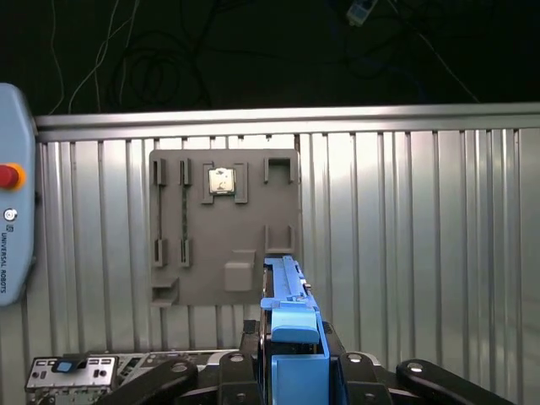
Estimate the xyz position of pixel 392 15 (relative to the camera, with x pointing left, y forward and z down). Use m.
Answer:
(-0.485, 1.304, -0.756)

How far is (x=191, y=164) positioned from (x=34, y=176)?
210 mm

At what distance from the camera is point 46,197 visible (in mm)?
474

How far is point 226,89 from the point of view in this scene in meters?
1.31

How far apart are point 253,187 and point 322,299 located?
0.619 feet

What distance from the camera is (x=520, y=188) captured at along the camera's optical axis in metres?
0.48

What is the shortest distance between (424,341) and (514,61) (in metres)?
1.37

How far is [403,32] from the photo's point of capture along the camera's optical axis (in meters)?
1.31

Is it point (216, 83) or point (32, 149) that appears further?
point (216, 83)

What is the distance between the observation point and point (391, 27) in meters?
1.31

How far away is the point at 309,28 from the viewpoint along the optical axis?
1306 mm

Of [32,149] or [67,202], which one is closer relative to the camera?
[32,149]

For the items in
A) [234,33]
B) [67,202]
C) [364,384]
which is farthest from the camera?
[234,33]

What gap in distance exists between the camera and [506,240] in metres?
0.48

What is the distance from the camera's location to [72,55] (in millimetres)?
1311

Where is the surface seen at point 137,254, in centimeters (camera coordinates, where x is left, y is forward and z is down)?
(19.1, 47.7, 6.8)

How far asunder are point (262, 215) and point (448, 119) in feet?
0.99

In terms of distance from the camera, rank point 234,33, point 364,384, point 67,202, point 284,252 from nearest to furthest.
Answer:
point 364,384, point 284,252, point 67,202, point 234,33

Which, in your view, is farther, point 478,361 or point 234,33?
point 234,33

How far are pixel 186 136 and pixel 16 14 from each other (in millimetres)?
1389

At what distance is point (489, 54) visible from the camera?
131.7 centimetres

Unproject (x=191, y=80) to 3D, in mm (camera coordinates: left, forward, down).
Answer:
(311, 1309, -497)

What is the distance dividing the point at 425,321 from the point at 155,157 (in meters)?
0.45
